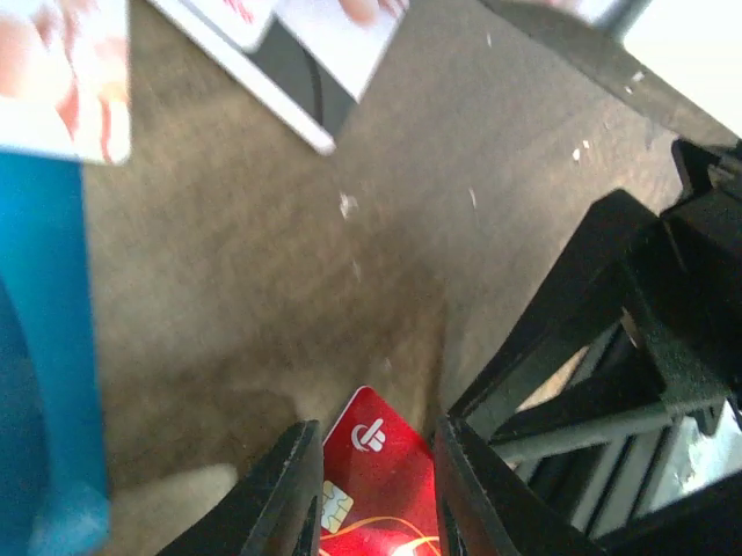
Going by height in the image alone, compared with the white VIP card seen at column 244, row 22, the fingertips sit lower.
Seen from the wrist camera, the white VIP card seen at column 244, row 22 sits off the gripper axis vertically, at 0.080 metres up.
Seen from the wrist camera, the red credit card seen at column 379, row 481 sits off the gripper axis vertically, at 0.020 metres down.
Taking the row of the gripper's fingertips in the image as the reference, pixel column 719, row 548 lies below it.
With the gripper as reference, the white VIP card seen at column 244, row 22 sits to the left.
